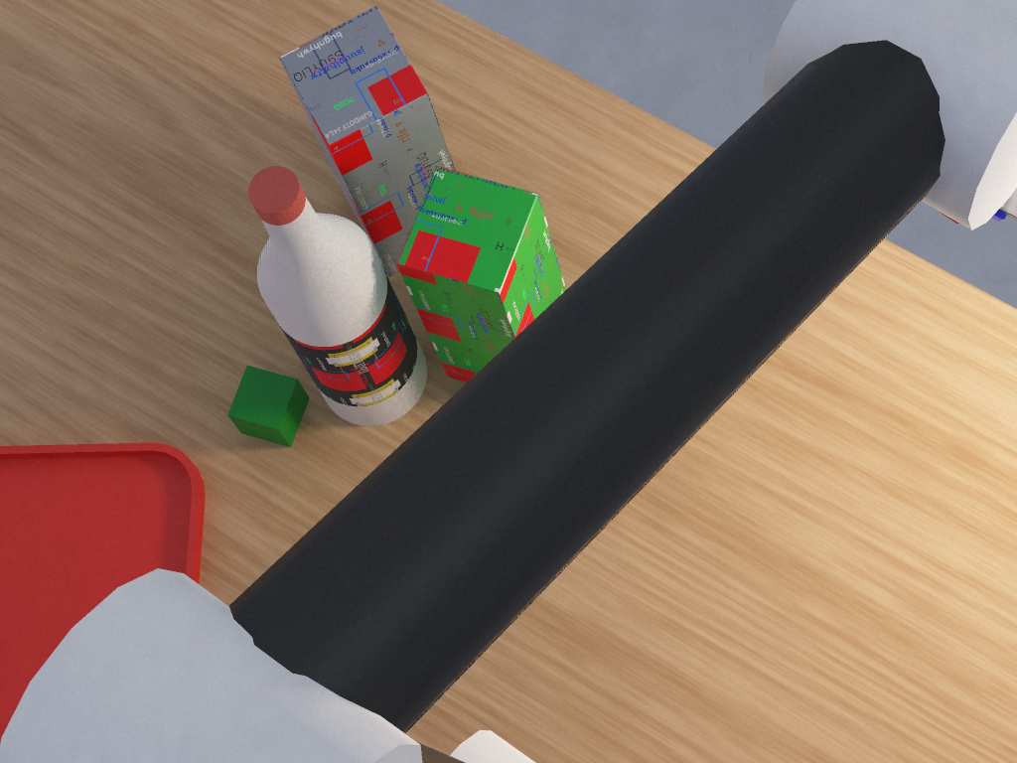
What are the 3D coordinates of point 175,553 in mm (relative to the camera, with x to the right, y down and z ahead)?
(-228, 118, 1556)

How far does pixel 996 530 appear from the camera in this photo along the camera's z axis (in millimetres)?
1487

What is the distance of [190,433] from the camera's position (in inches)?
62.59

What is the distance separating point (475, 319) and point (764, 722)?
0.319 m

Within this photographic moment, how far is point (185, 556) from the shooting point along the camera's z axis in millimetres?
1555

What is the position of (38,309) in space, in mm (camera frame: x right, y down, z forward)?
(-339, -52, 1640)

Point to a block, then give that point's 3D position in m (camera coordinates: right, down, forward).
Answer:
(268,405), at (-0.163, 0.017, 1.548)

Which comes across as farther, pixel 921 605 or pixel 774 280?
pixel 921 605

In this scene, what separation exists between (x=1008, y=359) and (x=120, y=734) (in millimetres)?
925

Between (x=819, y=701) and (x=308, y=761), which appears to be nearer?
(x=308, y=761)

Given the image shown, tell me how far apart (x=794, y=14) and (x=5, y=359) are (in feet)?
2.714

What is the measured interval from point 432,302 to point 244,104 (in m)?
0.318

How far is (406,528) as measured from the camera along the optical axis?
2.616 ft

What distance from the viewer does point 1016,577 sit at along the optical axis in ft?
4.837

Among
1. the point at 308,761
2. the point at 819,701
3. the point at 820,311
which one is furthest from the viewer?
the point at 820,311

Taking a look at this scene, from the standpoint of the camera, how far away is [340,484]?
61.46 inches

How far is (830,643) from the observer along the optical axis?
4.842 ft

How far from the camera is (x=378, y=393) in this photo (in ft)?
4.993
